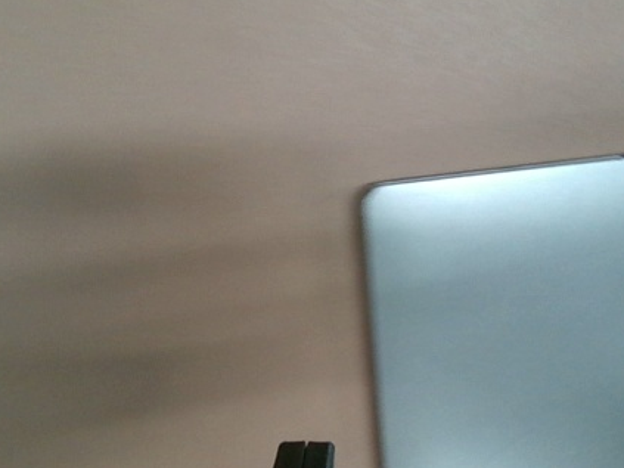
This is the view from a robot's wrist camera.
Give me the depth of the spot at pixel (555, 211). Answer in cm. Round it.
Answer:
26 cm
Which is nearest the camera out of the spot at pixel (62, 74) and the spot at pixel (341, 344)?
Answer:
The spot at pixel (62, 74)
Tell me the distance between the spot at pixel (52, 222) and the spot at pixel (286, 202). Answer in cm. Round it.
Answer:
10 cm
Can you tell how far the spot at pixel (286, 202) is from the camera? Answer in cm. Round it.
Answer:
25 cm
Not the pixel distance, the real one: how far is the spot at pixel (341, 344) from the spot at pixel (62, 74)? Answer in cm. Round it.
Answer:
17 cm
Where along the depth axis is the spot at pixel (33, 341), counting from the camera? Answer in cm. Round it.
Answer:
26 cm
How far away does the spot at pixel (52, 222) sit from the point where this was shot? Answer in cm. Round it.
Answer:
25 cm
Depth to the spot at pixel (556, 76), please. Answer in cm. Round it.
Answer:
25 cm
